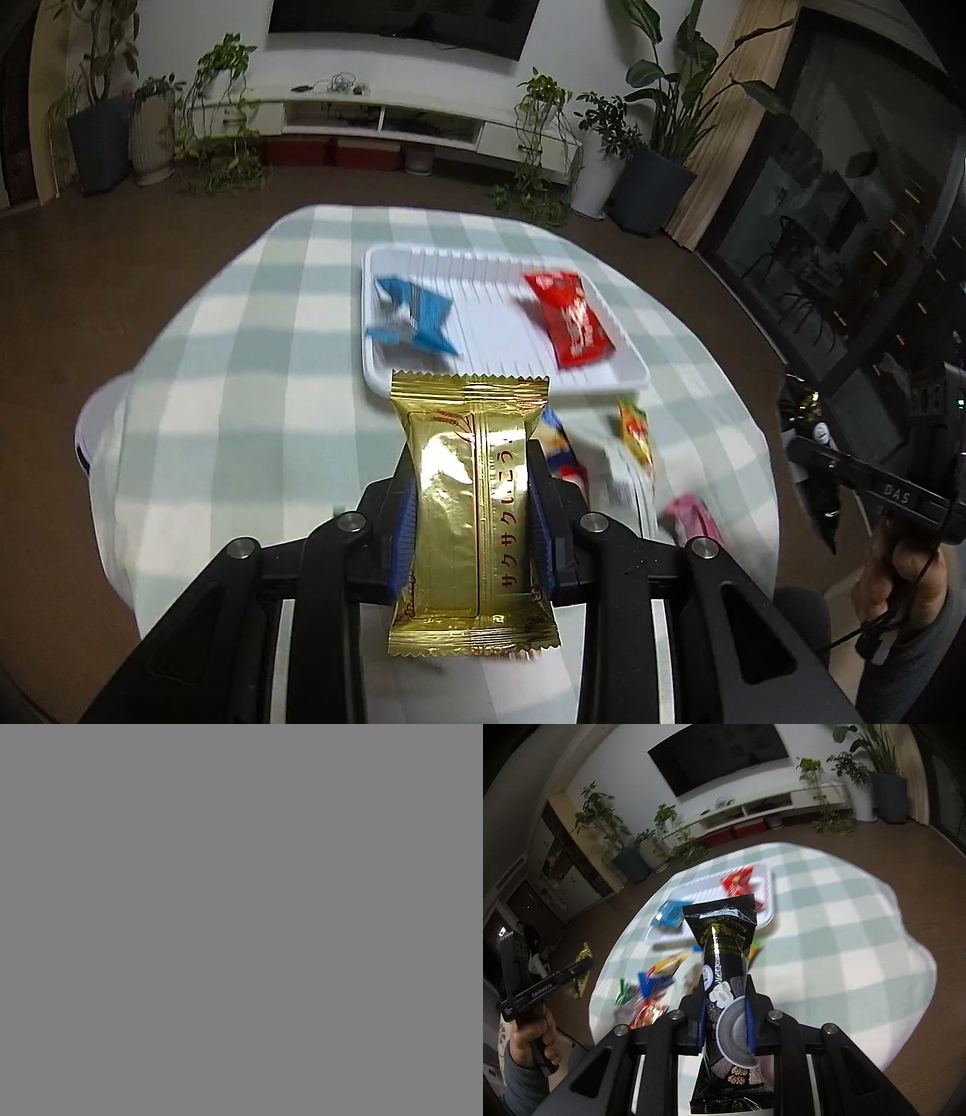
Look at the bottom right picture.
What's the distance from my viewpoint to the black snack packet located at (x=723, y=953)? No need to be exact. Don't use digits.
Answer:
Eleven centimetres.
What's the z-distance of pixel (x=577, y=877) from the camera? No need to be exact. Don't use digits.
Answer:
Two hundred fifty-five centimetres.
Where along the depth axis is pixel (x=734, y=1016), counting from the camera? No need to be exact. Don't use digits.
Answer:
Nine centimetres.
